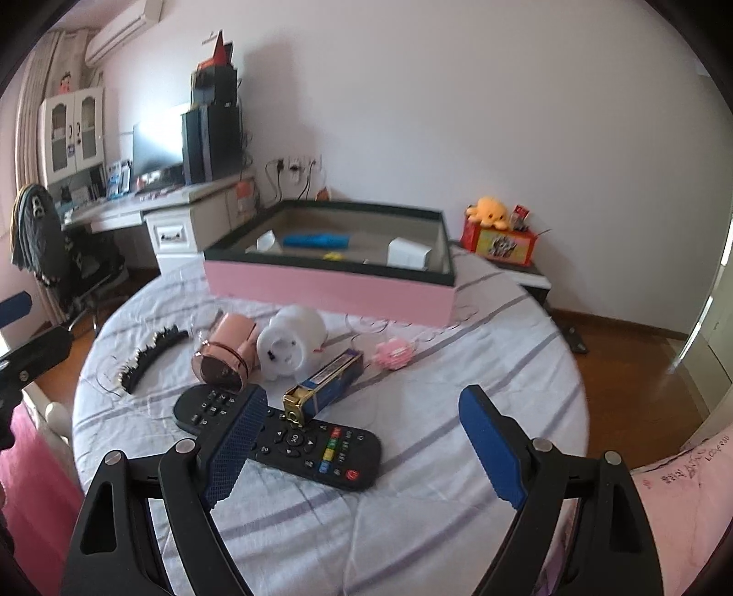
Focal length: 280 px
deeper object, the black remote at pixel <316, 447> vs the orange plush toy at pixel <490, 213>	the orange plush toy
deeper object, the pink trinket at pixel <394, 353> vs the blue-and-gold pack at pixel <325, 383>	the pink trinket
